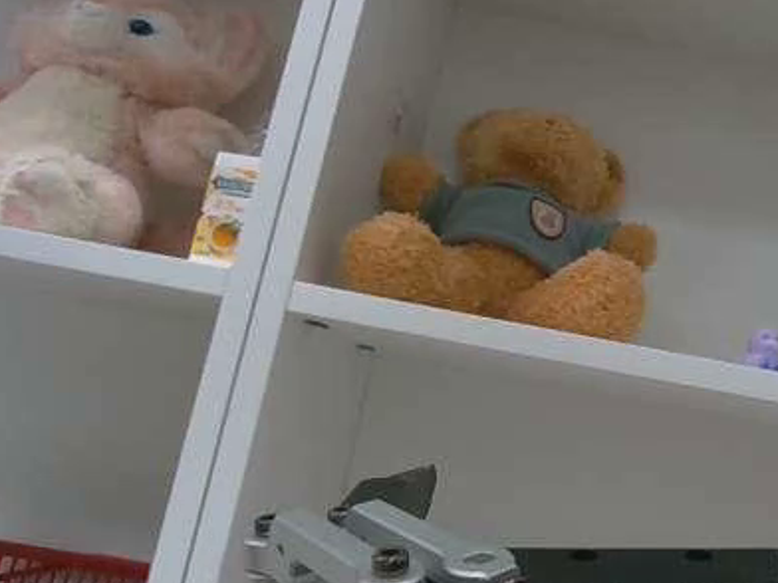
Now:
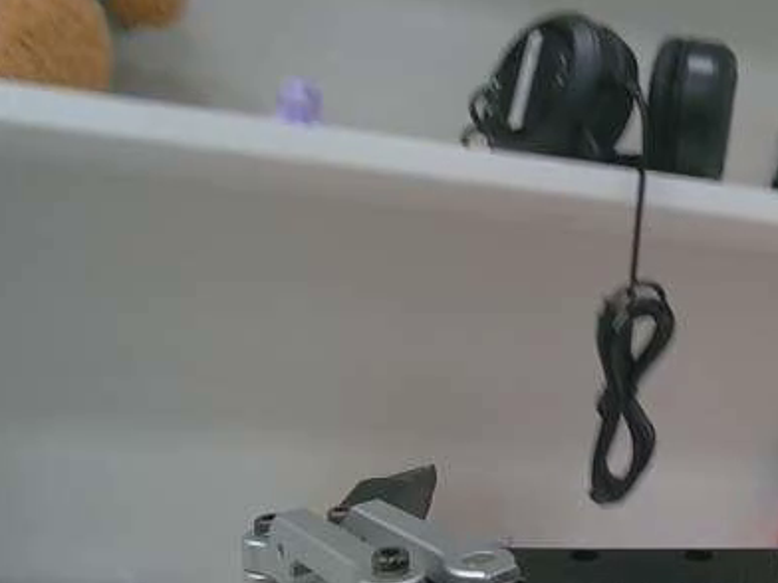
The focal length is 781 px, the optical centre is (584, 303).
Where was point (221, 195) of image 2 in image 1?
[641, 406]
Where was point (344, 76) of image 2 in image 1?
[745, 308]
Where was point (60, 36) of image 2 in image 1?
[626, 300]
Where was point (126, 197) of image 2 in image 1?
[565, 403]
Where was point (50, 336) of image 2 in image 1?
[494, 518]
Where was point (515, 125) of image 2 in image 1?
out of view
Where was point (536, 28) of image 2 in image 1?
out of view
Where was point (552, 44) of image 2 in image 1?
out of view
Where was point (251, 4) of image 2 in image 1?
[674, 248]
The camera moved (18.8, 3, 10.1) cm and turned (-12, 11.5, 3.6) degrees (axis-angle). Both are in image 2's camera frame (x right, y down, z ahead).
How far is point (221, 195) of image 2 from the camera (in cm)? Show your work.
Match in image 1: (641, 406)
Lens distortion: small
With the camera's turn undone = (641, 406) rotated by (12, -11.5, -3.6) degrees = (484, 243)
Disparity in x = 484 - 221 = 263 px
Pixels from centre = 484 - 584 = -100 px
Depth = (focal length × move right - pixels from centre × move ahead) / disparity = (781 × 18.8 - (-100) × 10.1) / 263 = (14682.8 - (-1010)) / 263 = 15692.8 / 263 = 59.7 cm
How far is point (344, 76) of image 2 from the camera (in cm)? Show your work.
Match in image 1: (745, 308)
Lens distortion: small
With the camera's turn undone = (745, 308) rotated by (12, -11.5, -3.6) degrees = (582, 138)
Disparity in x = 582 - 344 = 238 px
Pixels from centre = 582 - 584 = -2 px
Depth = (focal length × move right - pixels from centre × move ahead) / disparity = (781 × 18.8 - (-2) × 10.1) / 238 = (14682.8 - (-20.2)) / 238 = 14703 / 238 = 61.8 cm
